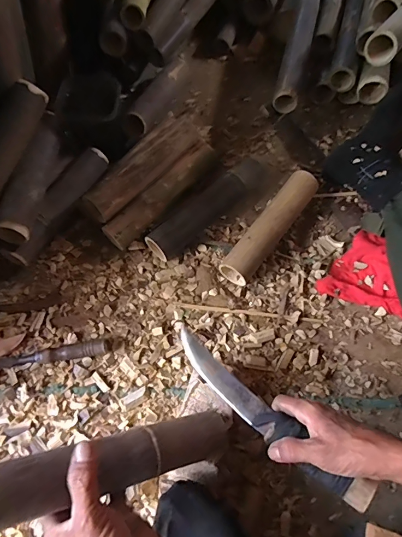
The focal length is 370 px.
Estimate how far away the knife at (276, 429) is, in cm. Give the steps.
Edge pixels: (183, 350), (371, 503)
Real size across the view ≈ 30.6 cm
Size in pixels = √((371 − 183)² + (503 − 350)²) = 242 px
Distance = focal length × real size / size in pixels = 370 × 30.6 / 242 = 46.8 cm
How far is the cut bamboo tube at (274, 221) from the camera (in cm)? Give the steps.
Edge pixels: (312, 174), (227, 280)
Real size across the view ≈ 25.1 cm
Size in pixels = √((312 − 227)² + (280 − 174)²) = 136 px
Distance = focal length × real size / size in pixels = 370 × 25.1 / 136 = 68.3 cm
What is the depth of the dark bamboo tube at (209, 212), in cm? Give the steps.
Edge pixels: (153, 253), (261, 163)
Real size across the view ≈ 26.4 cm
Size in pixels = √((261 − 153)² + (253 − 163)²) = 141 px
Distance = focal length × real size / size in pixels = 370 × 26.4 / 141 = 69.3 cm
